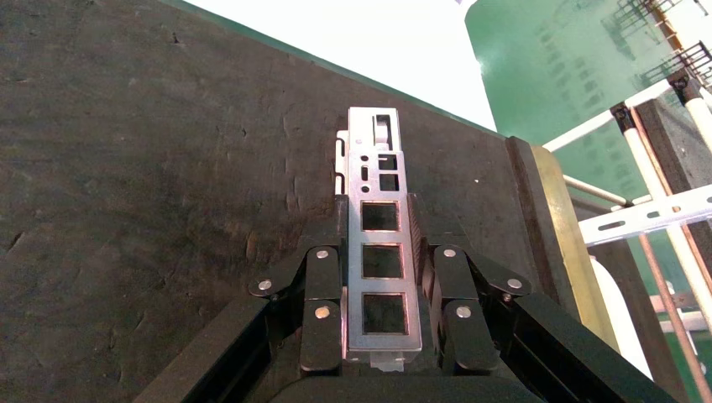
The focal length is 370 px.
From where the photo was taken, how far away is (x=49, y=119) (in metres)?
0.16

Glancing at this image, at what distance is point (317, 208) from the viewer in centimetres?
21.7

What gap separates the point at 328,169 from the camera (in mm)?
233

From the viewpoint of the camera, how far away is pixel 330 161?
23.6cm

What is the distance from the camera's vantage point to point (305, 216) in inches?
8.29

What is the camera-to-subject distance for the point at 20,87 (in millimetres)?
157

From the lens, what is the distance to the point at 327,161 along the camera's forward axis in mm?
234
